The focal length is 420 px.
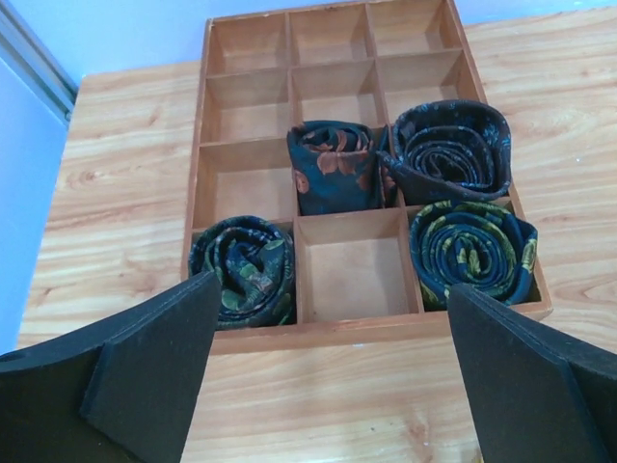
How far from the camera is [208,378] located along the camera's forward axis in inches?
12.73

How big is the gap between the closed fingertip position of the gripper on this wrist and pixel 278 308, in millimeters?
141

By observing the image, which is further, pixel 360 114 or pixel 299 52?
pixel 299 52

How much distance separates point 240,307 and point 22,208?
0.980 ft

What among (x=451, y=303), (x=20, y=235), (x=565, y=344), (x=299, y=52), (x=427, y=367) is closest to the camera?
(x=565, y=344)

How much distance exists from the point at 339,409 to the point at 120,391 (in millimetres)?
238

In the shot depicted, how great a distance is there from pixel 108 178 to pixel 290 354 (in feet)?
0.855

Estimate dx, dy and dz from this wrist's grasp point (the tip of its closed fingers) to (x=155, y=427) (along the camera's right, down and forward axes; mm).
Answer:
(-47, 32, -38)

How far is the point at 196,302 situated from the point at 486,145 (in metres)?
0.270

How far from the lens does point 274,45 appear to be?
465 mm

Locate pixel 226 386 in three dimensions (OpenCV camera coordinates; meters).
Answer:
(-0.063, 0.118, 0.319)

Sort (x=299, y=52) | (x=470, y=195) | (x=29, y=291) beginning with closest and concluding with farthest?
(x=470, y=195) < (x=29, y=291) < (x=299, y=52)

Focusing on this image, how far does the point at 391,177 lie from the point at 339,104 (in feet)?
0.487

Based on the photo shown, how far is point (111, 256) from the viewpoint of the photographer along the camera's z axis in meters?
0.386

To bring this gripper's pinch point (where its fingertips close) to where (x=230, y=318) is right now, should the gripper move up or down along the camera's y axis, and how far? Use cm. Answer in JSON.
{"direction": "down", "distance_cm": 3.8}

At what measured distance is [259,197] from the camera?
387 mm

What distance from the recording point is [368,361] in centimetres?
31.3

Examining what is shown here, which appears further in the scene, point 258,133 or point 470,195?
point 258,133

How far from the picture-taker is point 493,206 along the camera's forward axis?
0.972ft

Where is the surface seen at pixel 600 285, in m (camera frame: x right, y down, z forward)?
(0.231, 0.042, 0.315)

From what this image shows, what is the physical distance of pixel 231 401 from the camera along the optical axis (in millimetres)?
314

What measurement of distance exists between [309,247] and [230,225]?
3.26 inches

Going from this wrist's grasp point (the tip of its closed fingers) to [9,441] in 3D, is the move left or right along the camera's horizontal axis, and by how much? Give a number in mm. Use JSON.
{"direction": "left", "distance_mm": 51}

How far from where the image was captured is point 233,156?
0.382m

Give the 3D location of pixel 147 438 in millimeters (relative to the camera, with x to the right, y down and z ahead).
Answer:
(-40, 52, 106)

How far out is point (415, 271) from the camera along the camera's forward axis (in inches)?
11.35
